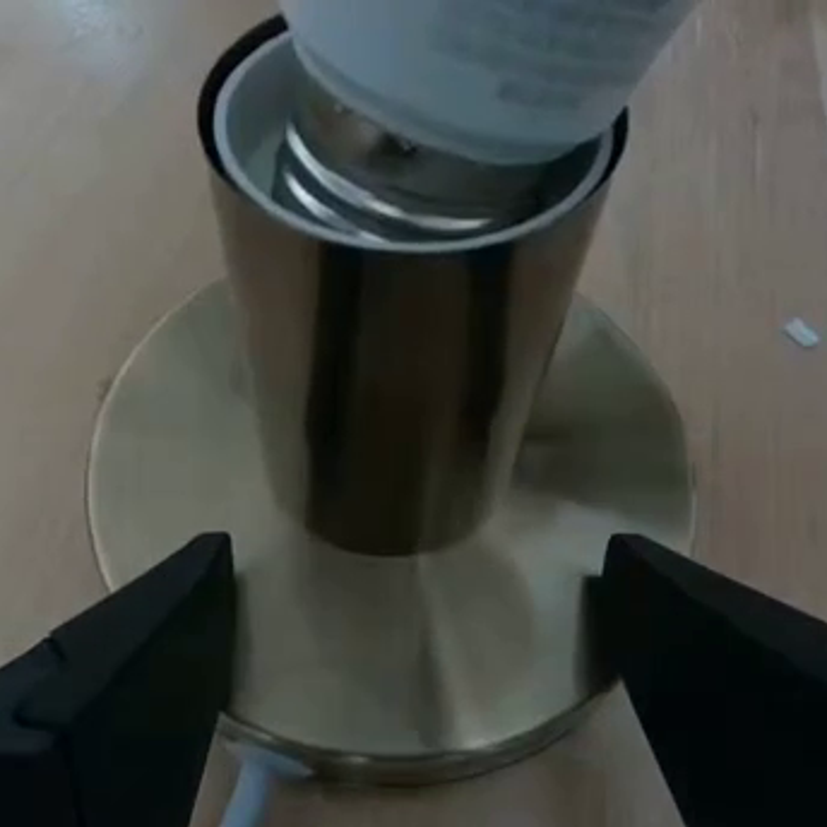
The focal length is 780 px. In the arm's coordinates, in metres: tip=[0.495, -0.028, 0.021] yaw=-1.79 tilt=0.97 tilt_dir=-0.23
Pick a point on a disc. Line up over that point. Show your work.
Disc: pixel (631, 457)
Spot straight below the gripper: (414, 597)
Offset right in the image ≈ 0.037 m
Offset up in the image ≈ 0.026 m
Image right, in the arm's axes = (cos(yaw), sin(yaw)) = (cos(-1.79), sin(-1.79)) = (-0.217, -0.976)
Image up, in the arm's axes = (-sin(yaw), cos(yaw)) = (0.976, -0.217)
Move = offset right × image right + offset up × image up = 0.037 × (-0.217, -0.976) + 0.026 × (0.976, -0.217) = (0.017, -0.042) m
New position = tip + move = (0.495, -0.028) + (0.017, -0.042) = (0.512, -0.070) m
Distance to move = √(0.017² + (-0.042)²) = 0.045 m
Lined up to begin with (within 0.02 m)? 0.045 ≥ 0.02, so no
